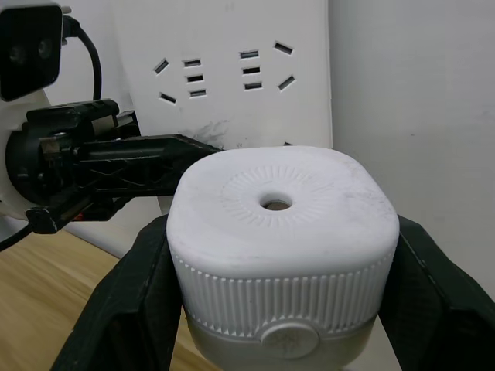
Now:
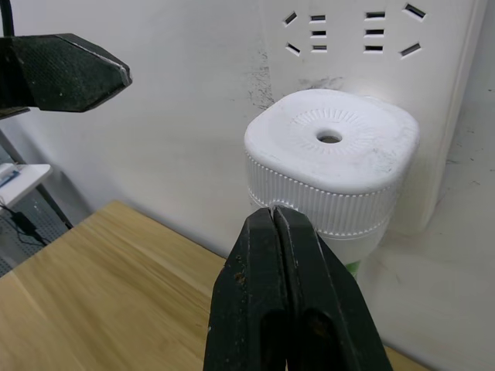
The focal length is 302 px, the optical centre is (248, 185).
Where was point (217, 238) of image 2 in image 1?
hidden
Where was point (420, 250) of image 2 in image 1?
hidden
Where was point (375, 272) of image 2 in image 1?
hidden
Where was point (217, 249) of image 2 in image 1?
hidden
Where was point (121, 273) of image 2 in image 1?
[42, 296]
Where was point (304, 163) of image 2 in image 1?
moved
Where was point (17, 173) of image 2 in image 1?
out of view
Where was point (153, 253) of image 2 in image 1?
[79, 274]
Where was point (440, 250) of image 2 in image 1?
hidden
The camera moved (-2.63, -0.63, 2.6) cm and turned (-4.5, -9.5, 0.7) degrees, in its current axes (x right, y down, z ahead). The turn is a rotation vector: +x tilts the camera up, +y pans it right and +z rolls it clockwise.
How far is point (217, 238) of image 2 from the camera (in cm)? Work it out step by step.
Match in image 1: hidden, so can't triangulate
Depth ≈ 41.4 cm
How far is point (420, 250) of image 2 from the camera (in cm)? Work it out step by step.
Match in image 1: hidden, so can't triangulate
Depth ≈ 19.7 cm
